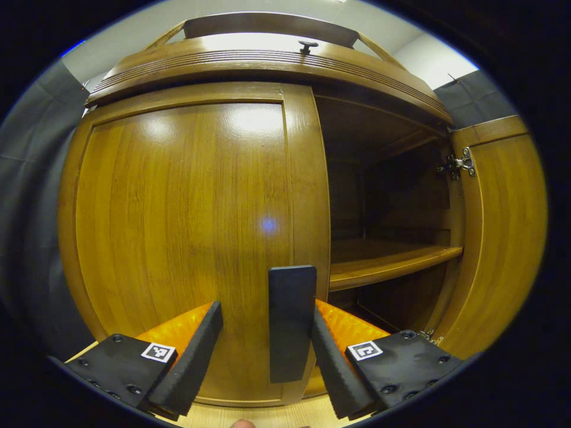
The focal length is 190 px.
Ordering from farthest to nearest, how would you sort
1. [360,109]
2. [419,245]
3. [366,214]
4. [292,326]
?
[366,214], [419,245], [360,109], [292,326]

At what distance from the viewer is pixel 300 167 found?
0.15 meters

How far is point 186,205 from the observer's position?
0.13 metres

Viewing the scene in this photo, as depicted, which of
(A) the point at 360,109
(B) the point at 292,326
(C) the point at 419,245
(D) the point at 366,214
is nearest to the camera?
(B) the point at 292,326

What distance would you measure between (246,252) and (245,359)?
13.1 centimetres

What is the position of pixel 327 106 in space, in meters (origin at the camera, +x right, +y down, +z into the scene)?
(0.053, -0.140, 0.185)

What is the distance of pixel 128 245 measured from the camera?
0.12m

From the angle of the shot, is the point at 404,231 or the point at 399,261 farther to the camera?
the point at 404,231

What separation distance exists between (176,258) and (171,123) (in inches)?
5.10

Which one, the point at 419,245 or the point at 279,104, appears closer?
the point at 279,104

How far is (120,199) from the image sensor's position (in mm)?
114

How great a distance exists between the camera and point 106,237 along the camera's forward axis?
10.8cm

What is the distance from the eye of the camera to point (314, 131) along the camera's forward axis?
15.4cm

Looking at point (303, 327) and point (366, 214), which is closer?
point (303, 327)

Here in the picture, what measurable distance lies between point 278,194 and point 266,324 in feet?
0.42

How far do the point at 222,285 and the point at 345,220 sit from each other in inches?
17.85

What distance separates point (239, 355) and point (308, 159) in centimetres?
21.7

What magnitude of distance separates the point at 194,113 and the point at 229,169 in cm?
7.0

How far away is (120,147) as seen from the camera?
0.369 feet

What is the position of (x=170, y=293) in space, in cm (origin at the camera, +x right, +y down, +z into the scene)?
(-9.2, 7.5, 12.2)

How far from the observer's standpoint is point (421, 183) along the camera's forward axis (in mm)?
312

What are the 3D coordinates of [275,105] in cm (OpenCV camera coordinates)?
(-0.6, -11.1, 14.6)

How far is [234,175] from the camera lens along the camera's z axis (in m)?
0.14
